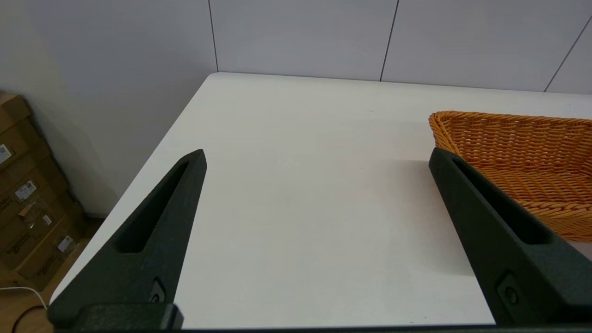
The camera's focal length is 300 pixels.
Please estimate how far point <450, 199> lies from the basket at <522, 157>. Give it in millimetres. 452mm.
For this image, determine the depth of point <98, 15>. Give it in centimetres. 67.7cm.
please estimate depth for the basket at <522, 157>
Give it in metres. 0.456m.
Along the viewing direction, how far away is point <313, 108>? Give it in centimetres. 60.9cm.
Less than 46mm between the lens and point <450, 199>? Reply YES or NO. NO.
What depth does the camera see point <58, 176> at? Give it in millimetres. 1006mm.
